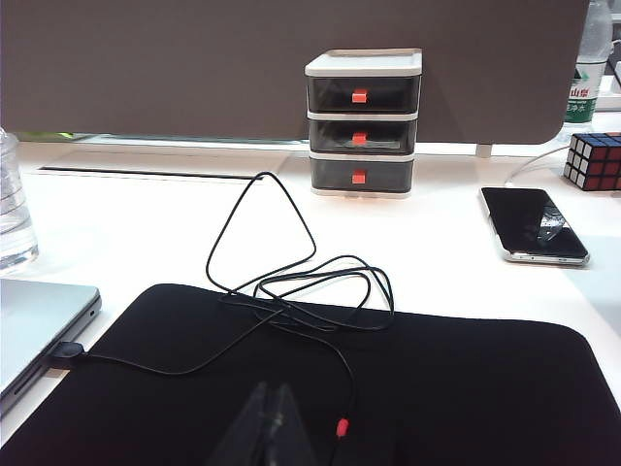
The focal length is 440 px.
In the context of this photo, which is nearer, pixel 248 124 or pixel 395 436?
pixel 395 436

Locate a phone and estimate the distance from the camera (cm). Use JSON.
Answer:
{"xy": [533, 226], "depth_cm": 45.6}

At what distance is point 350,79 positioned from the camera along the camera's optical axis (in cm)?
49.8

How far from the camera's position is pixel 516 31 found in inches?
22.73

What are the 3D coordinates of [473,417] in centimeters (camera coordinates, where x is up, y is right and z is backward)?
(-11.1, 9.3, -26.3)

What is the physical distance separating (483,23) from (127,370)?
1.893ft

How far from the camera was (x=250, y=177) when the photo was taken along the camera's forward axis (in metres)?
0.636

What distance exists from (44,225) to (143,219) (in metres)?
0.115

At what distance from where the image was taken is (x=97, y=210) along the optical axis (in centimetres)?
55.3

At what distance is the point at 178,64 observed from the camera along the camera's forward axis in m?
0.695

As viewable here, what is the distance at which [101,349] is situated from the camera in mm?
325

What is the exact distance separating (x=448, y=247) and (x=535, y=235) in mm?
84

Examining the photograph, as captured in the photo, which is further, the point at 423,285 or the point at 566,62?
the point at 566,62

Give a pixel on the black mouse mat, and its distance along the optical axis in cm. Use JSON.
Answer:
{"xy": [466, 389], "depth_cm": 28.1}

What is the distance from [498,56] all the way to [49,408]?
24.62 inches

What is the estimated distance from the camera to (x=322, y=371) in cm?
29.9

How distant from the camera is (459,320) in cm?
33.9

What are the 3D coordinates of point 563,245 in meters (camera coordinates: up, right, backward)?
(-0.013, 0.234, -0.420)

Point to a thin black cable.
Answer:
[292, 292]

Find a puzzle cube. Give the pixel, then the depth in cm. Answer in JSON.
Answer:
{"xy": [594, 160], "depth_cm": 52.9}

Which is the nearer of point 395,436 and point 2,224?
point 395,436
